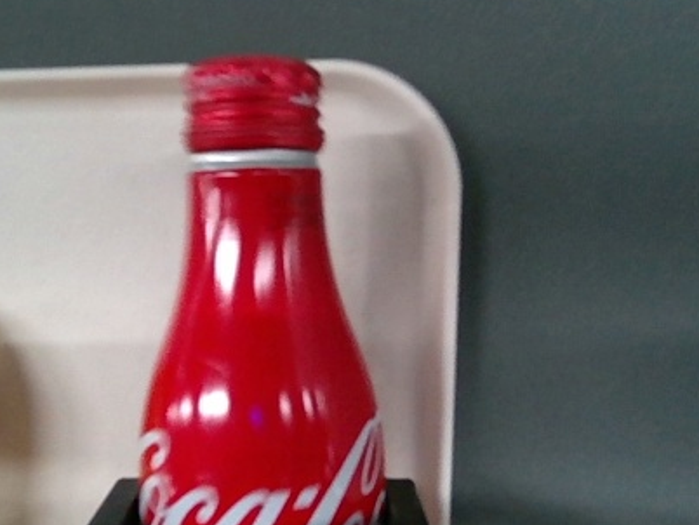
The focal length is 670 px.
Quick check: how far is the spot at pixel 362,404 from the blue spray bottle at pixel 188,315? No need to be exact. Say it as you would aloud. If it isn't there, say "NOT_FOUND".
NOT_FOUND

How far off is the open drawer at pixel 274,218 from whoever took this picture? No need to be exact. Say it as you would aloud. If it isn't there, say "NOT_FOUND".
NOT_FOUND

